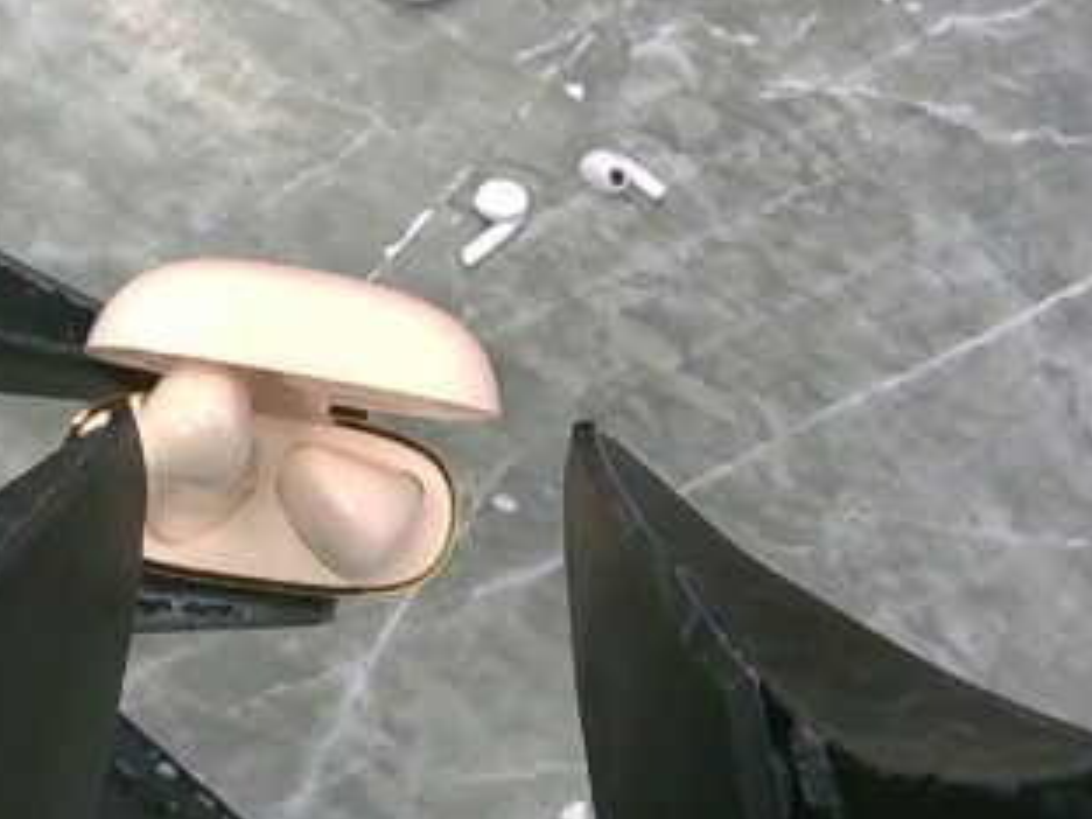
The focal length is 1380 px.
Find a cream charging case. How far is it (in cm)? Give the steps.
Pixel: (334, 351)
Endpoints: (262, 584), (307, 269)
Size in pixels = sqrt((307 - 262)^2 + (584 - 269)^2) = 318 px
Physical size: about 4.2 cm
Depth = focal length * physical size / size in pixels = 1380 * 4.2 / 318 = 18.2 cm
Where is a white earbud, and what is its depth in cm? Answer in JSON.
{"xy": [502, 201], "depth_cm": 46.2}
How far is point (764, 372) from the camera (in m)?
0.479
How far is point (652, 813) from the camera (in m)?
0.096
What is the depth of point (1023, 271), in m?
0.494
